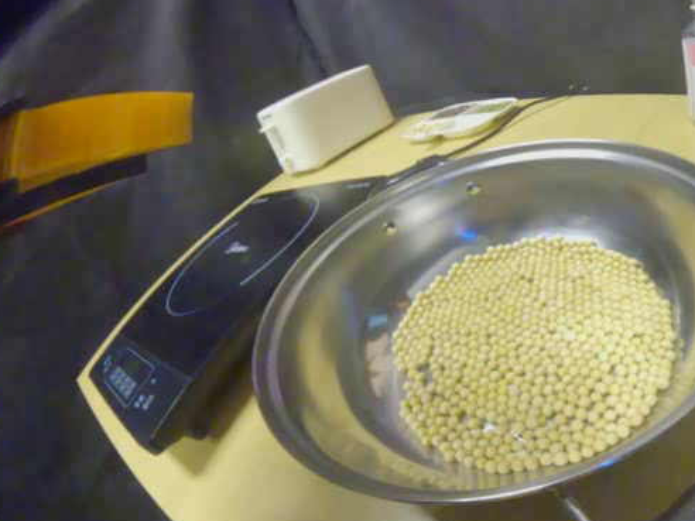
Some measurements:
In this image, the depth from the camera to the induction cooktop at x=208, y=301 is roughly forty centimetres.
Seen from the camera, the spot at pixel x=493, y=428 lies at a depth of nineteen centimetres.
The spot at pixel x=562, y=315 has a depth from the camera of twenty-three centimetres.
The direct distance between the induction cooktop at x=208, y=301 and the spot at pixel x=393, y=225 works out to nineteen centimetres.
